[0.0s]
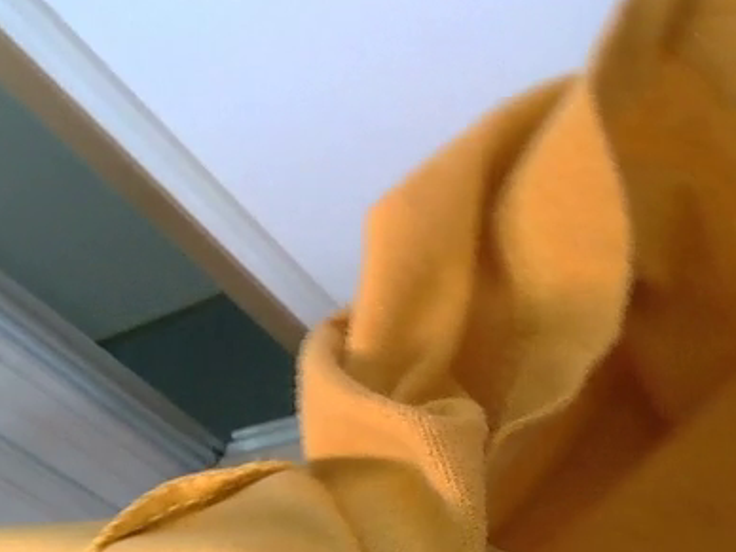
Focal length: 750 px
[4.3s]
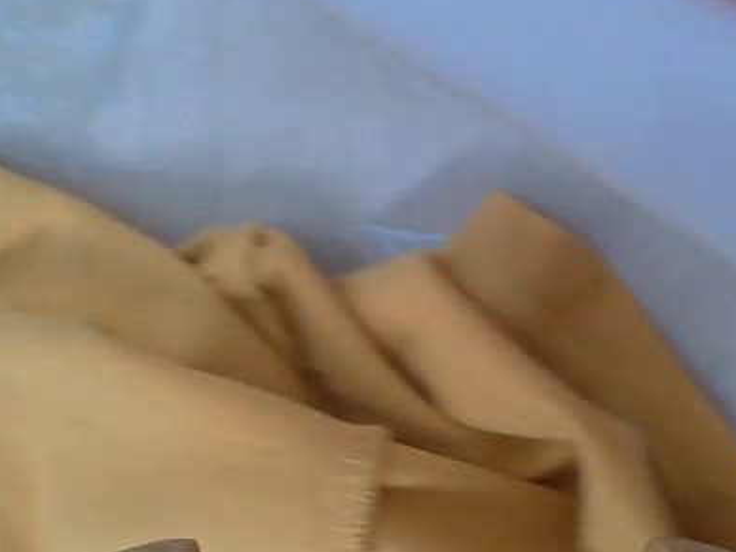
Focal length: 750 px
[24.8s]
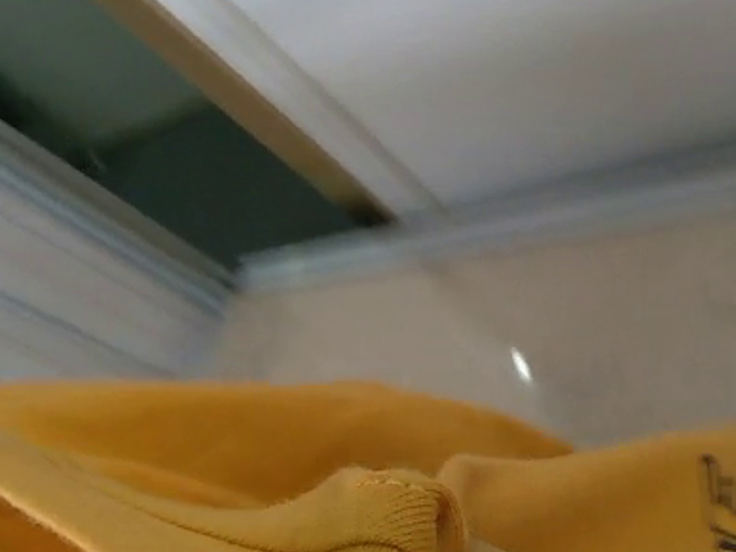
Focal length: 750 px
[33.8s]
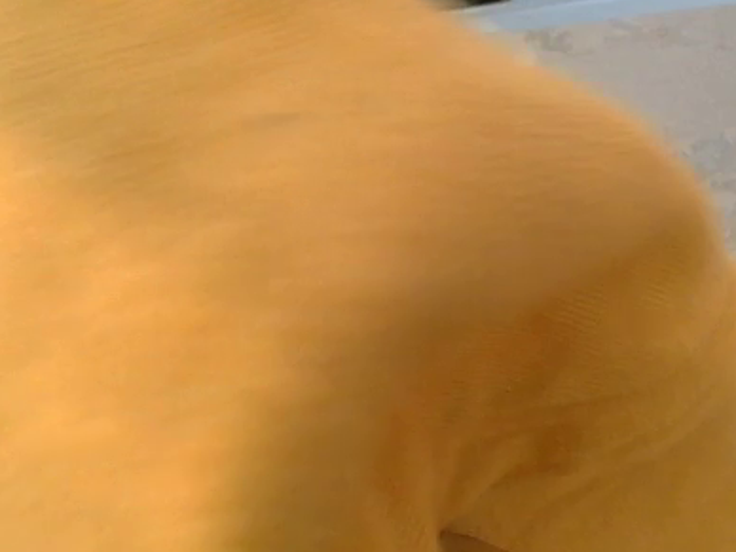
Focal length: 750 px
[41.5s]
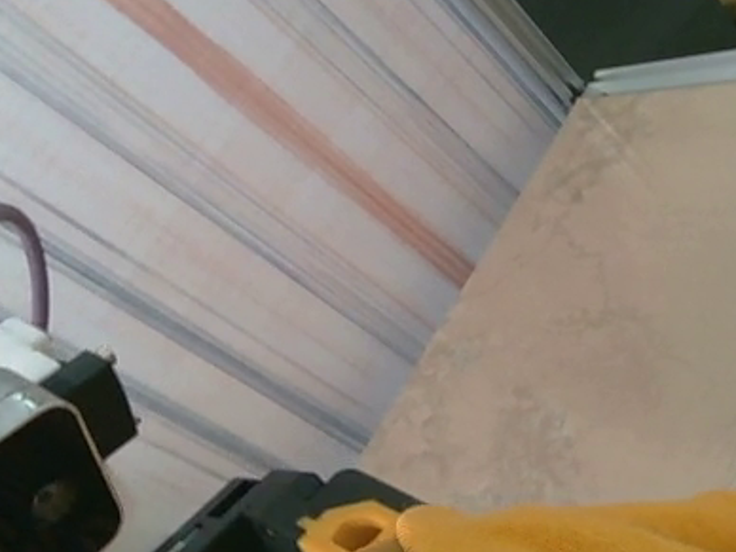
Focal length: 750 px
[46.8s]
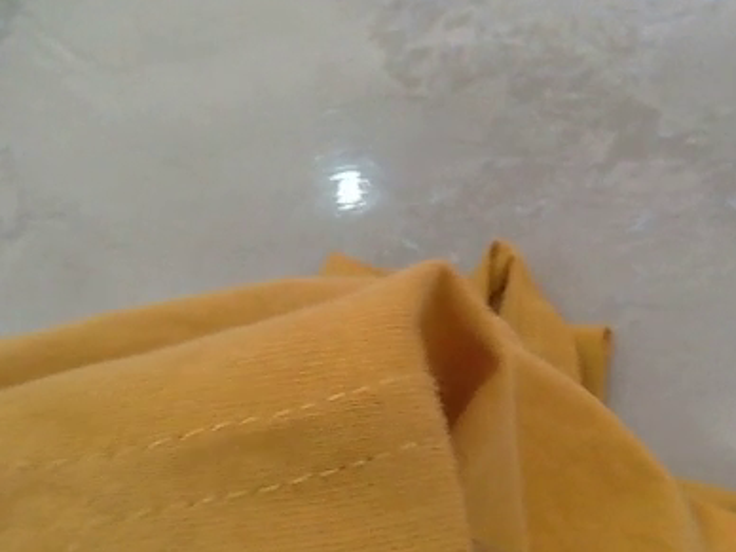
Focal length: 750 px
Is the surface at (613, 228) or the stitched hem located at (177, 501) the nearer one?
The stitched hem located at (177, 501)
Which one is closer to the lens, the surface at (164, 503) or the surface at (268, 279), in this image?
The surface at (164, 503)
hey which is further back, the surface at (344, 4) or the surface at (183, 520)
The surface at (344, 4)
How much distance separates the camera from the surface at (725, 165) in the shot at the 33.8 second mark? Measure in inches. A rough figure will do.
Approx. 17 inches
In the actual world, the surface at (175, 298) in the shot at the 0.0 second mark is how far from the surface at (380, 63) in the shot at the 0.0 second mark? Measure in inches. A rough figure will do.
Approx. 115 inches
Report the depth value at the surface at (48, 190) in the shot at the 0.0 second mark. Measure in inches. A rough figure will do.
Approx. 121 inches
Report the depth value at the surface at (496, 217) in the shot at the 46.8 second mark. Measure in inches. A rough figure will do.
Approx. 13 inches
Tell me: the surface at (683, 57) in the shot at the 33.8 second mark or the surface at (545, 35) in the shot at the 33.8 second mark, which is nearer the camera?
The surface at (683, 57) in the shot at the 33.8 second mark
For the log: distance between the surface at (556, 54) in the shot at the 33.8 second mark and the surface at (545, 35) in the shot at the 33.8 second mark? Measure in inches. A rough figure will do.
Approx. 1 inch
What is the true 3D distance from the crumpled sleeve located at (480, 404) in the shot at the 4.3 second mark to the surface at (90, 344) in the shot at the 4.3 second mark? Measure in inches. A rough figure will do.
Approx. 3 inches
